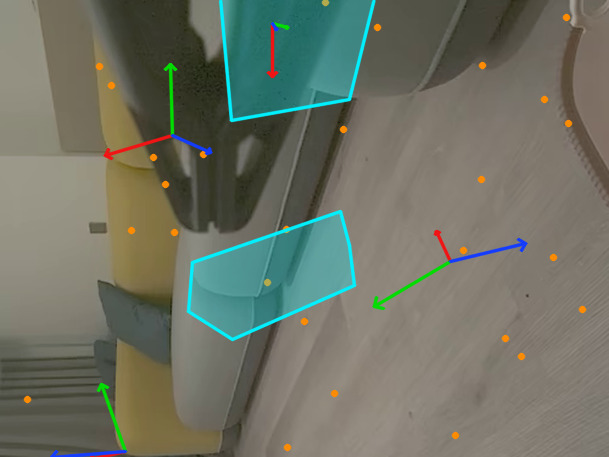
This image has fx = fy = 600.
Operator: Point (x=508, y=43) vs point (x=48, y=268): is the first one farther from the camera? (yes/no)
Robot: no
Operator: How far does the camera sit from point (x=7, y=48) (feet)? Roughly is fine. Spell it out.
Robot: nine feet
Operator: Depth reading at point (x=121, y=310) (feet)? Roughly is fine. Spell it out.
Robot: ten feet
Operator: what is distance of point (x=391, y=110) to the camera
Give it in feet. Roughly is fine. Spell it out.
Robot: four feet
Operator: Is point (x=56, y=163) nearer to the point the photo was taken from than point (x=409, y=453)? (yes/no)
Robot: no
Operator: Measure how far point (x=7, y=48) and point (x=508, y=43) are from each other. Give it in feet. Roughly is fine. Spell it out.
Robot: eight feet
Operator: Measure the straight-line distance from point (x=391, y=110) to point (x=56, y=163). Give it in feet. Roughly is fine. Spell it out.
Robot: seven feet
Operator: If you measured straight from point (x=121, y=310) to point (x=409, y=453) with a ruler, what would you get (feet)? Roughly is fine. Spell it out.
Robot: seven feet
